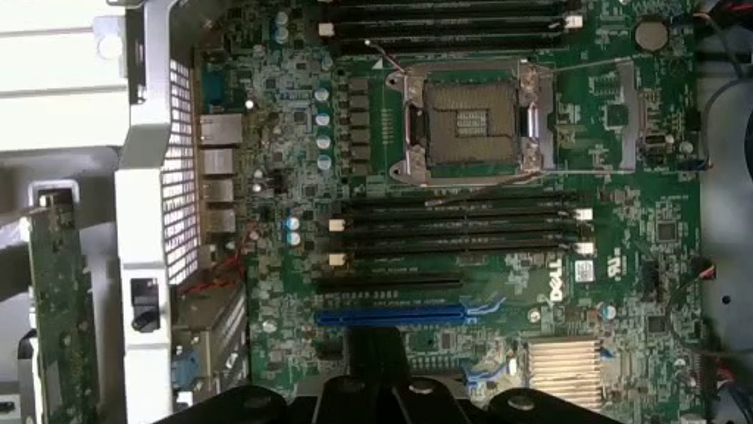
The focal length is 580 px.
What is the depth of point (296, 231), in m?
0.356
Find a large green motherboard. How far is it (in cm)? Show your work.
Position in the image: (468, 164)
Opposite edges: (236, 220), (698, 209)
Apparent size = sqrt((698 - 236)**2 + (220 - 209)**2) = 462 px
Actual size ~ 28.6 cm
Distance = focal length * actual size / apparent size = 580 * 28.6 / 462 = 35.9 cm
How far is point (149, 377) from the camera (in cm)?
20.6
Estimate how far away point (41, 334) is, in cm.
29.7
